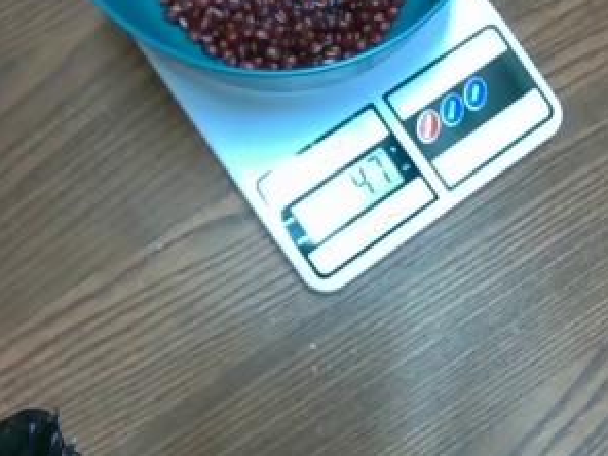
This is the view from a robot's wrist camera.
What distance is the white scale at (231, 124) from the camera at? 31.5 cm
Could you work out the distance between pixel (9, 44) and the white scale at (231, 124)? 12.7 cm
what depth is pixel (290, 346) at 32.1 cm
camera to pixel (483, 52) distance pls 31.5 cm
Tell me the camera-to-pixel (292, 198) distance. 31.2 cm
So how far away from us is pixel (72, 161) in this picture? 34.1 cm
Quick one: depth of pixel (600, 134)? 32.7 cm
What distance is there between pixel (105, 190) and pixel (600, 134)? 24.9 cm
